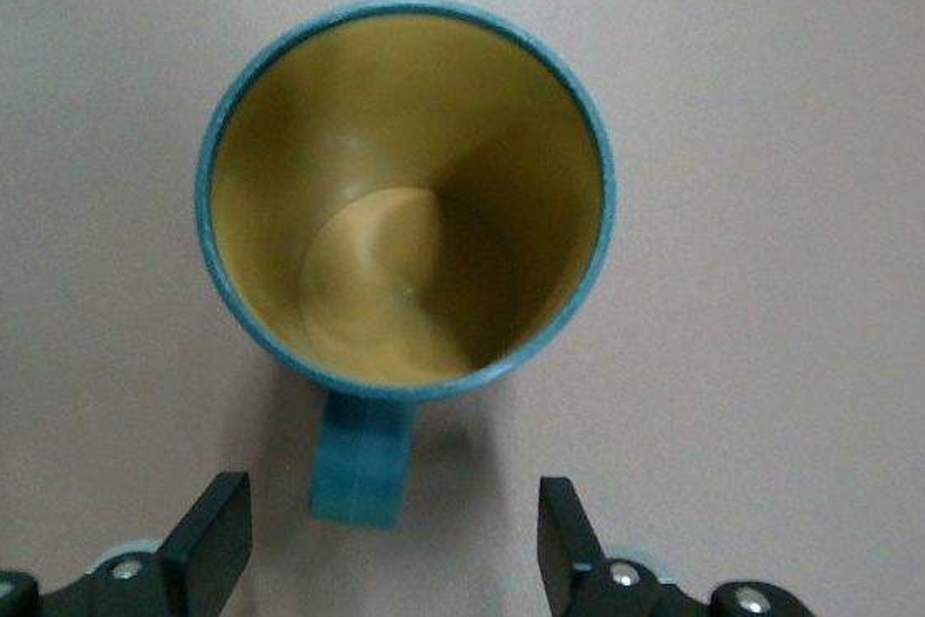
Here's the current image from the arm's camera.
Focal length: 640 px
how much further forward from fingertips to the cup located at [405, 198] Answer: Around 65 mm.
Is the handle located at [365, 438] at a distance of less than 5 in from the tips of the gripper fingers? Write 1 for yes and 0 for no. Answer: 1
